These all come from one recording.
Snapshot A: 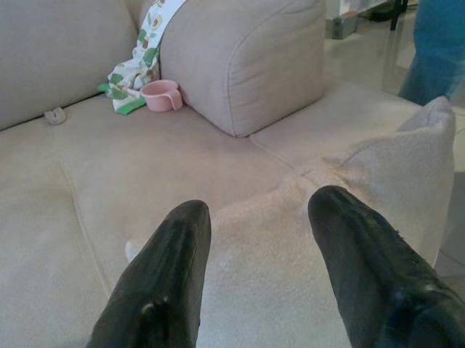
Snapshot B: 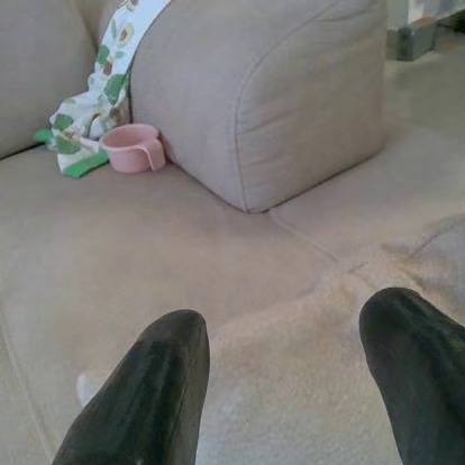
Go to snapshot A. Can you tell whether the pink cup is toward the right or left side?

Left.

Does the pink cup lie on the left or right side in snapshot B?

Left.

